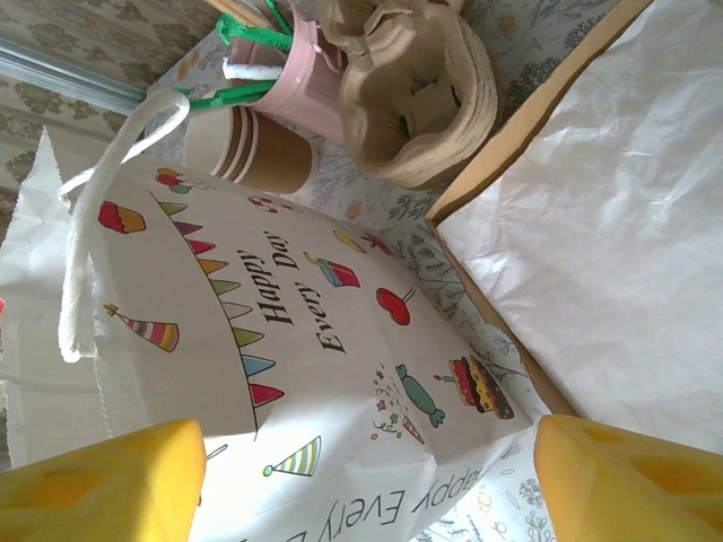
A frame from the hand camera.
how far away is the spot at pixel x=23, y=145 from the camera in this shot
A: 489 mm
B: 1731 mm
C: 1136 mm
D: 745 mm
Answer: D
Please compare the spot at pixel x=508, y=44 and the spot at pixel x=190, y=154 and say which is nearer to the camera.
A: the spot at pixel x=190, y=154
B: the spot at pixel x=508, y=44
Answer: B
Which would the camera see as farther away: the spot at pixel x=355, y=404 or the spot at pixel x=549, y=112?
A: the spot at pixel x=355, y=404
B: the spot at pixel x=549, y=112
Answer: B
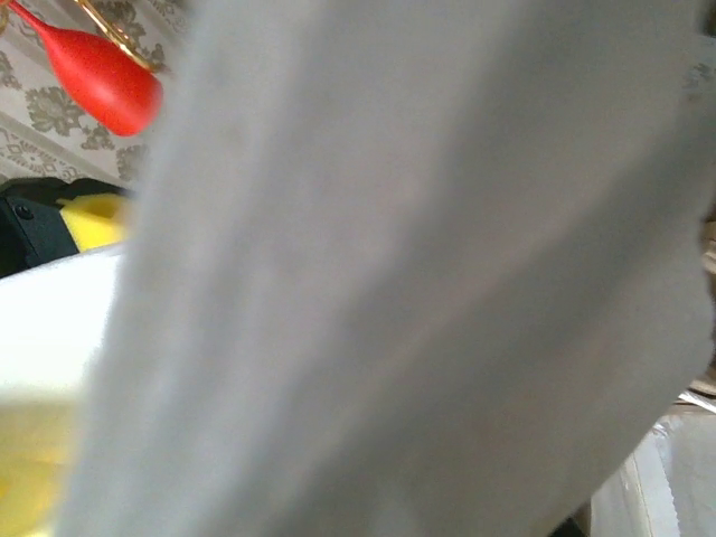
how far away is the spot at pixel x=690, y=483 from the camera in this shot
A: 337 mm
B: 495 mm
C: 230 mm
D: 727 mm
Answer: A
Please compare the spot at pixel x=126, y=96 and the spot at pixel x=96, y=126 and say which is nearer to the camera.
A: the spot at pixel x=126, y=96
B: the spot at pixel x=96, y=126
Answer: A
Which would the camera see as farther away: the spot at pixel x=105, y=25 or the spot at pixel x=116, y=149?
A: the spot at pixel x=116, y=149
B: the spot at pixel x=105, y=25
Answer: A
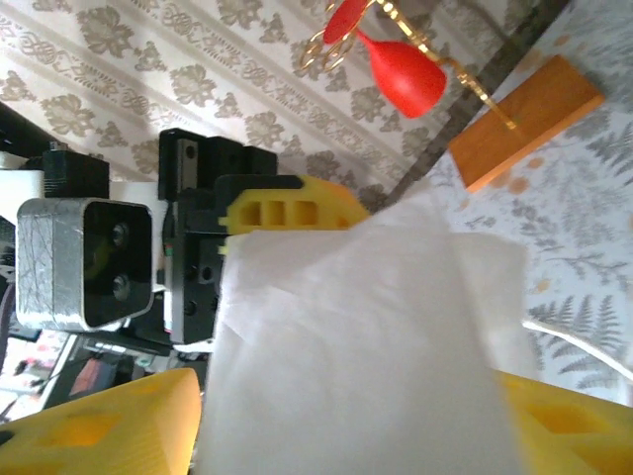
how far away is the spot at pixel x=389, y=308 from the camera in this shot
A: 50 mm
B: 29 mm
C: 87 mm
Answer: C
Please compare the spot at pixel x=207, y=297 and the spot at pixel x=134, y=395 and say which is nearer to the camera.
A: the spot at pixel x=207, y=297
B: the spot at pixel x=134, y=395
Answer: B
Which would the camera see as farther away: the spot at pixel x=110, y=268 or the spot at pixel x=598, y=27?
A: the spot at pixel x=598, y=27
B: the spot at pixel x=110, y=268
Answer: A
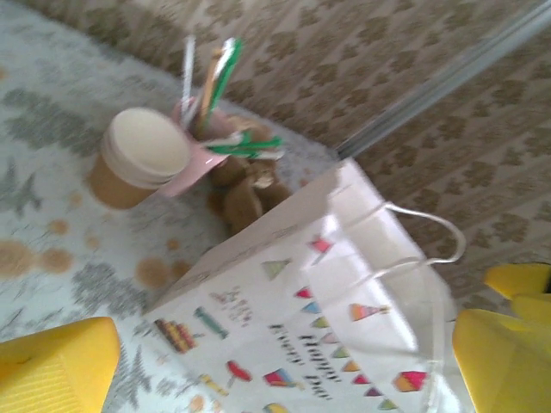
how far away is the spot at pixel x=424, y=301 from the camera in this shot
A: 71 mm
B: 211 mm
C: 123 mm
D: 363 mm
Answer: D
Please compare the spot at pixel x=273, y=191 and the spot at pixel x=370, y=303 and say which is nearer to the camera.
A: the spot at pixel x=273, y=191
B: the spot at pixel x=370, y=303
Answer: B
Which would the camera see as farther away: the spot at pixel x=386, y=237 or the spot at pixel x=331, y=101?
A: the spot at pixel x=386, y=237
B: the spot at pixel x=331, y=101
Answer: B
